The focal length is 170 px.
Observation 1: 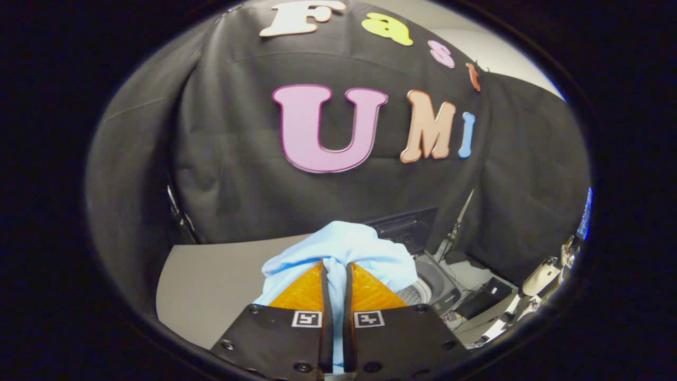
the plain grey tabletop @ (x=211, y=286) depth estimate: 30.0 cm
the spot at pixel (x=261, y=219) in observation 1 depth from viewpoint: 52.1 cm
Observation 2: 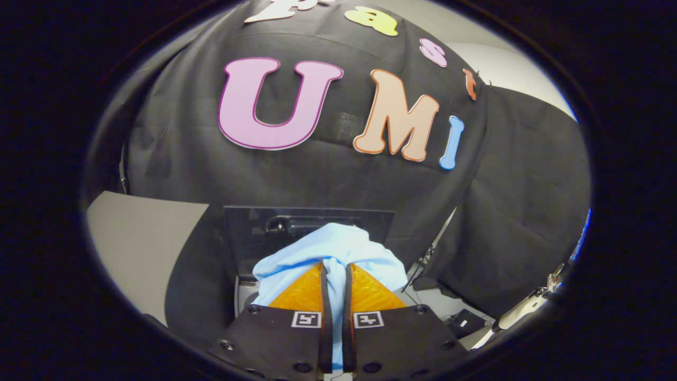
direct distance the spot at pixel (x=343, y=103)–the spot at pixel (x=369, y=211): 32.7 cm
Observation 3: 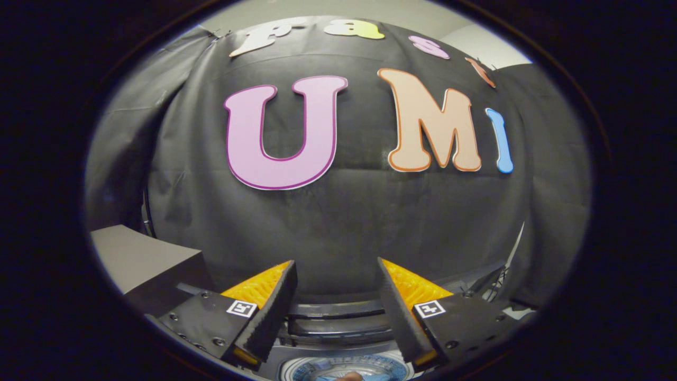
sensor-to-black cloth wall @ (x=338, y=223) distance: 29.0 cm
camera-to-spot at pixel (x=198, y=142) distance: 26.0 cm
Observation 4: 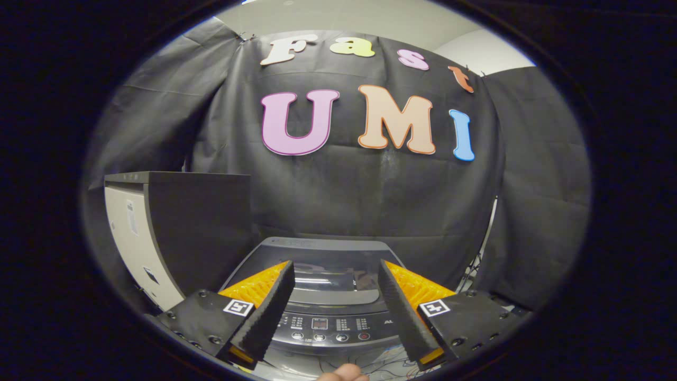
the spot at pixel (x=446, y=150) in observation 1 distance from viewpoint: 63.3 cm
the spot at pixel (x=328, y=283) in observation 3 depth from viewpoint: 30.3 cm
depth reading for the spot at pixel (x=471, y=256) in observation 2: 84.2 cm
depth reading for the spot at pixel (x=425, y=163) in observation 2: 59.6 cm
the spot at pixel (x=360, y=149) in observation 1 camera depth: 50.7 cm
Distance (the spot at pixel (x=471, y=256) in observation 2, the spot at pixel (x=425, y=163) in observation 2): 83.8 cm
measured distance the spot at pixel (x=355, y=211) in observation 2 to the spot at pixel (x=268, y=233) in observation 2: 17.0 cm
